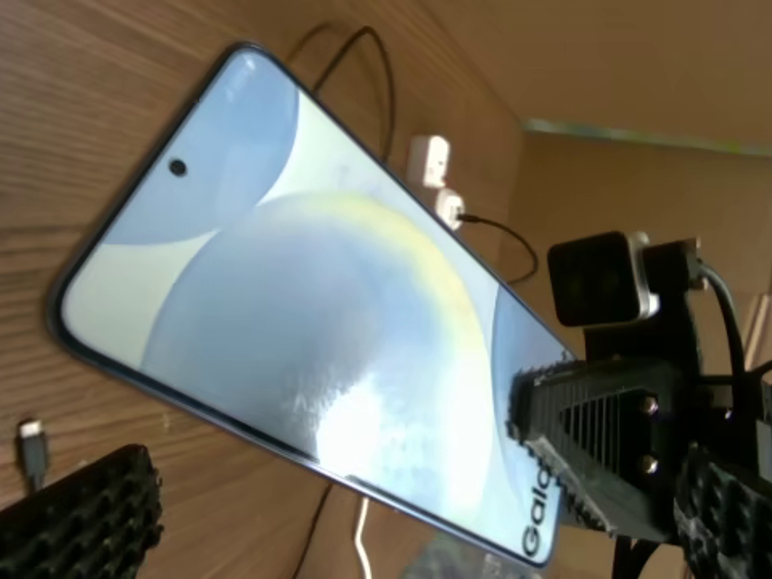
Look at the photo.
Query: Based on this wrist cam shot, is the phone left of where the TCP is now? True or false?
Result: true
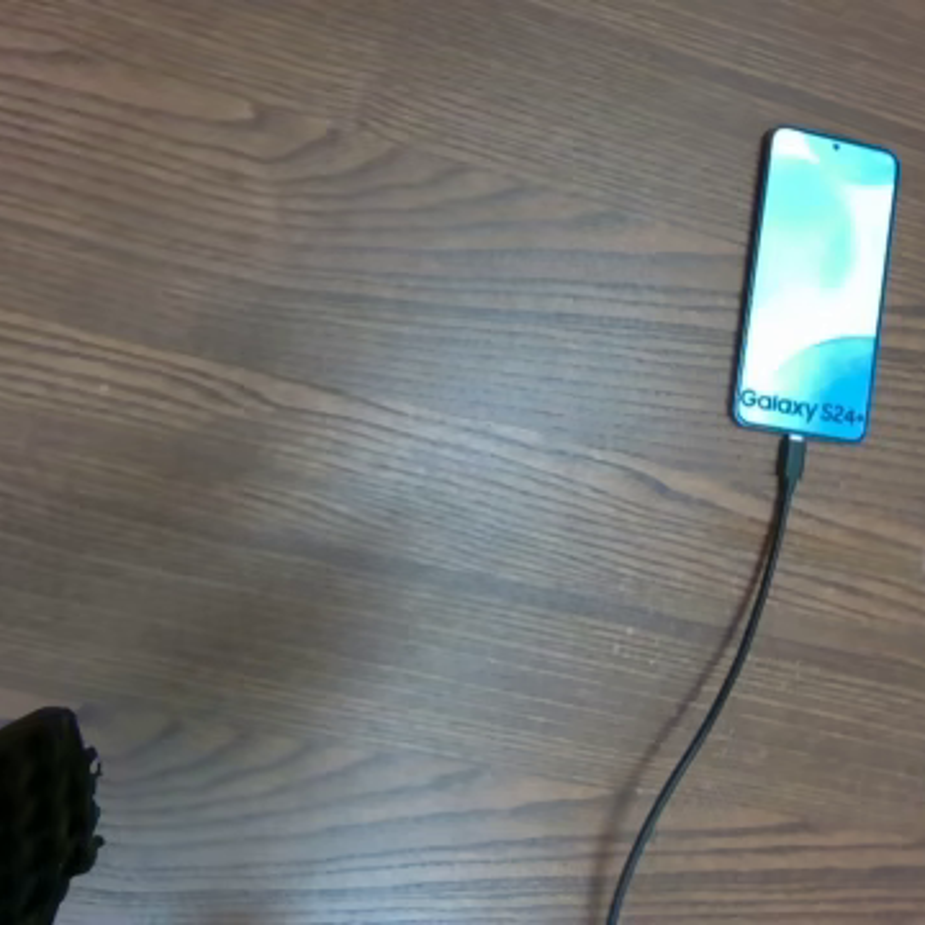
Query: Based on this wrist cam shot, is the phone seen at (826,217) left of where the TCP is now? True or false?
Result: false
